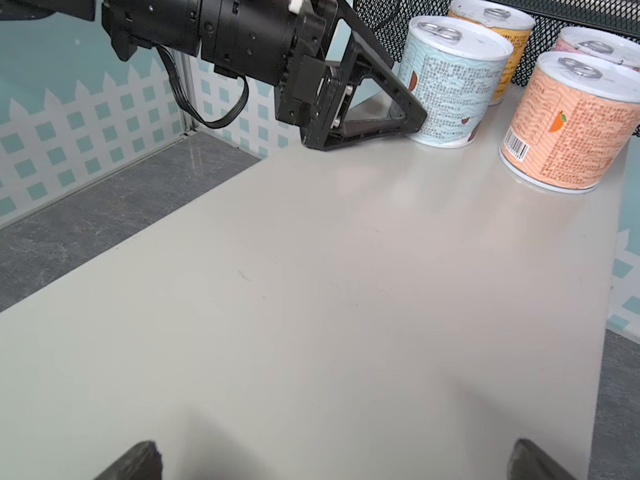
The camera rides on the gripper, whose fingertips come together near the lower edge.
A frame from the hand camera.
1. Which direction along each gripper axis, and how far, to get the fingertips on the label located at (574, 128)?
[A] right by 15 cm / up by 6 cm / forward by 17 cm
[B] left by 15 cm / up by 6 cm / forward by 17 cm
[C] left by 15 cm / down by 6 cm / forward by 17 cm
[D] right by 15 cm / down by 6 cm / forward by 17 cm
[A] right by 15 cm / up by 6 cm / forward by 17 cm
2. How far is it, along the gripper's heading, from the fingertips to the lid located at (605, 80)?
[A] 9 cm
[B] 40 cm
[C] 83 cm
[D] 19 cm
[D] 19 cm
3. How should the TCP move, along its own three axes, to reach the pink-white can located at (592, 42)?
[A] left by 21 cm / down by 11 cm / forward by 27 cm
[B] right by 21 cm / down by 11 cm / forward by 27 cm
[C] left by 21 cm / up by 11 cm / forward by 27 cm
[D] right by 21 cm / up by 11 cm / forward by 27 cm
[D] right by 21 cm / up by 11 cm / forward by 27 cm
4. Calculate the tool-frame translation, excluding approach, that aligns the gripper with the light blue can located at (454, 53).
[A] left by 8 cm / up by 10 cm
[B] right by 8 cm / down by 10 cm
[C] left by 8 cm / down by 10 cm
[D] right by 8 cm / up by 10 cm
[D] right by 8 cm / up by 10 cm
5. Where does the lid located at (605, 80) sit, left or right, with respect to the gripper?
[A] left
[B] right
[B] right
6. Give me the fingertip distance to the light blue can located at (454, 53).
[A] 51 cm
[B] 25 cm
[B] 25 cm
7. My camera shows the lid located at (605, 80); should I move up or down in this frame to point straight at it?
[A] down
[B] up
[B] up
